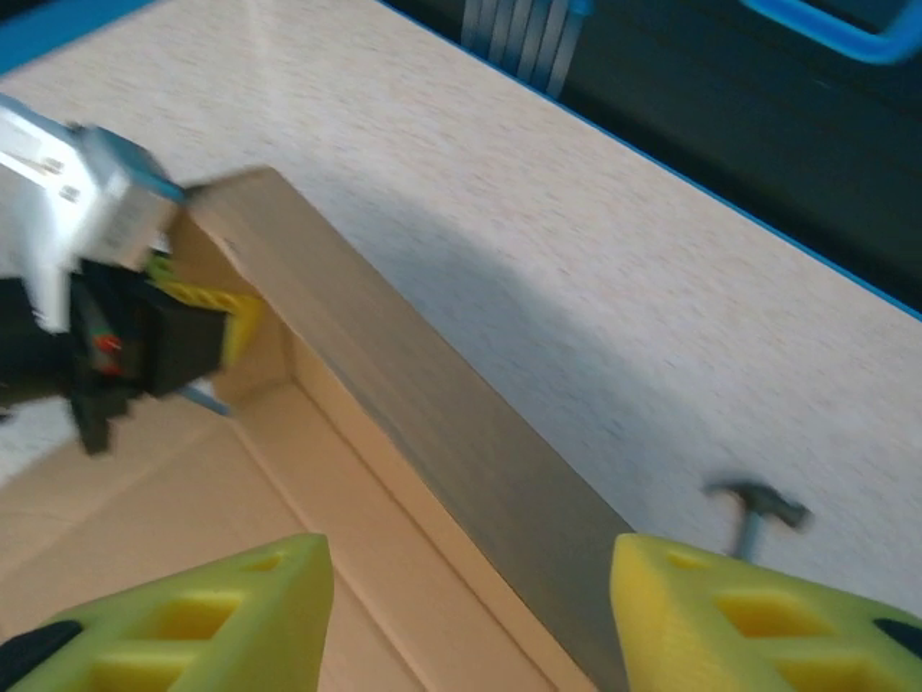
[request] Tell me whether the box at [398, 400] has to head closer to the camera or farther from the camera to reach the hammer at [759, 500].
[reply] farther
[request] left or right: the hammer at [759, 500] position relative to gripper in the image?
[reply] right
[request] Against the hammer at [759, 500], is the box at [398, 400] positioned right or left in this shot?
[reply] left
